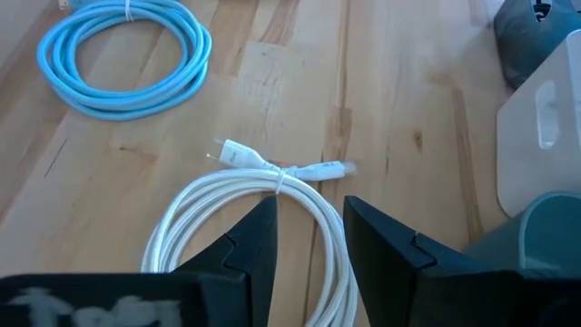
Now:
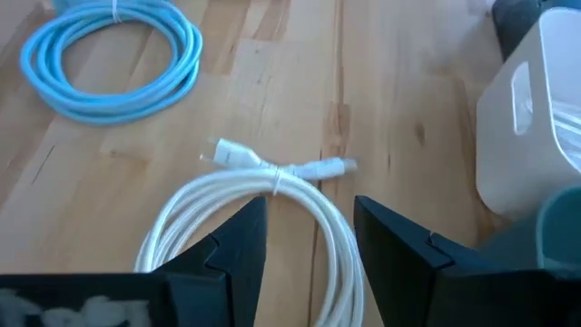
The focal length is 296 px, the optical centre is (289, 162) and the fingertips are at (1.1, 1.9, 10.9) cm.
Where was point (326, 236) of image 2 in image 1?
[324, 234]
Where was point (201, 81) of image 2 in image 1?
[210, 81]
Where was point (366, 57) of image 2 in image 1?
[369, 63]
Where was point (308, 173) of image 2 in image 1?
[309, 175]
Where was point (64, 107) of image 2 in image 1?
[76, 102]
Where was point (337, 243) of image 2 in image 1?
[334, 241]
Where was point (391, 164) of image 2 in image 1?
[389, 168]
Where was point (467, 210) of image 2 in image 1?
[458, 213]
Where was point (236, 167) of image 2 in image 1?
[241, 167]
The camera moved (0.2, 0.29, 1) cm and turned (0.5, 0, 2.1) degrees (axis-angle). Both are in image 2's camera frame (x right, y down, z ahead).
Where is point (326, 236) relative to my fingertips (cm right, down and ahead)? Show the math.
In image 1: (324, 234)
Lens distortion: small
Without the rotation = (324, 234) rotated by (-0.5, 0, -2.1) degrees = (327, 235)
Parallax in x = 327 - 326 = 1 px, too small to triangulate
Depth ~ 18.9 cm
Right of the camera = (x - centre x) * depth / focal length = (326 - 289) * 18.9 / 296 = 2.4 cm
Down from the camera = (y - centre y) * depth / focal length = (236 - 162) * 18.9 / 296 = 4.7 cm
Offset = (right, down, depth) - fingertips = (2.4, 4.7, 18.9) - (1.1, 1.9, 10.9) = (1.3, 2.8, 8.0) cm
Between the fingers? no
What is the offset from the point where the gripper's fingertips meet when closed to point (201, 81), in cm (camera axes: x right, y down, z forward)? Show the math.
In image 1: (210, 81)
Lens distortion: small
Without the rotation = (210, 81) rotated by (-0.5, 0, -2.1) degrees = (207, 87)
Parallax in x = 207 - 201 = 6 px, too small to triangulate
Depth ~ 26.3 cm
Right of the camera = (x - centre x) * depth / focal length = (201 - 289) * 26.3 / 296 = -7.8 cm
Down from the camera = (y - centre y) * depth / focal length = (81 - 162) * 26.3 / 296 = -7.2 cm
Offset = (right, down, depth) - fingertips = (-7.8, -7.2, 26.3) - (1.1, 1.9, 10.9) = (-8.9, -9.1, 15.4) cm
Between the fingers? no
